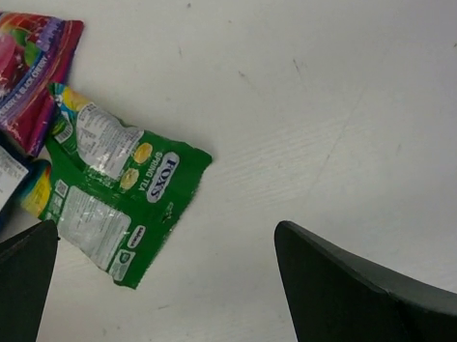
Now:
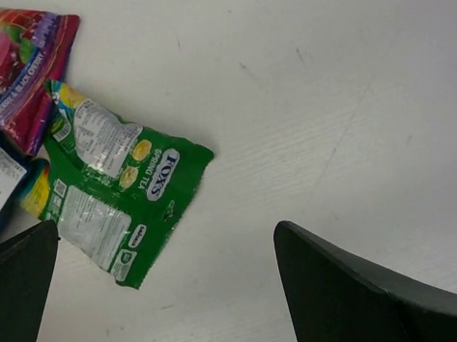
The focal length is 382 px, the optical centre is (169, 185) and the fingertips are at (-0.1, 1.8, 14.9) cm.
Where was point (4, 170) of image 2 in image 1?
[6, 170]
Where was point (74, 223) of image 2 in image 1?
[75, 223]
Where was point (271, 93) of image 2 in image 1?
[269, 101]
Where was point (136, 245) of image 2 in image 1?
[135, 246]
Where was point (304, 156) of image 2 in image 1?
[299, 162]
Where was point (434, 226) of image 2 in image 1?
[422, 232]
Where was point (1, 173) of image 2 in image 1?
[3, 172]
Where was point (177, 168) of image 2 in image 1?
[176, 171]
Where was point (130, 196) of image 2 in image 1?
[130, 198]
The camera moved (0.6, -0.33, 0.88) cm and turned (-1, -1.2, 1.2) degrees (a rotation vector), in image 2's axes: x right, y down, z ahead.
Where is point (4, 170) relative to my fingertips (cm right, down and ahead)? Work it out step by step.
Same point in image 1: (6, 170)
Lens distortion: small
Without the rotation = (6, 170) rotated by (1, 1.2, -1.2) degrees = (15, 167)
Shift in x = 15 − 4 = 11 px
Pixels from centre = 15 − 169 = -154 px
Depth = (focal length × move right − pixels from centre × move ahead) ÷ shift = (382 × 0.6 − (-154) × 0.88) ÷ 11 = (229.2 − (-135.52)) ÷ 11 = 364.72 ÷ 11 = 33.2 cm
Right of the camera = (x − centre x) × depth ÷ focal length = (4 − 169) × 33.2 ÷ 382 = -14.3 cm
Down from the camera = (y − centre y) × depth ÷ focal length = (170 − 185) × 33.2 ÷ 382 = -1.3 cm
From the fingertips = (right, down, depth) − fingertips = (-14.3, -1.3, 33.2) − (-0.1, 1.8, 14.9) = (-14.2, -3.1, 18.3) cm
Would the fingertips close on that exact spot? no
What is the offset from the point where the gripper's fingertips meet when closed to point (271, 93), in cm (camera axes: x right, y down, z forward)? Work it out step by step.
Same point in image 1: (269, 101)
Lens distortion: small
Without the rotation = (269, 101) rotated by (1, 1.2, -1.2) degrees = (276, 91)
Shift in x = 276 − 271 = 5 px, too small to triangulate
Depth ≈ 29.4 cm
Right of the camera ≈ 8.0 cm
Down from the camera ≈ -7.2 cm
From the fingertips = (right, down, depth) − fingertips = (8.0, -7.2, 29.4) − (-0.1, 1.8, 14.9) = (8.1, -9.0, 14.5) cm
Would the fingertips close on that exact spot? no
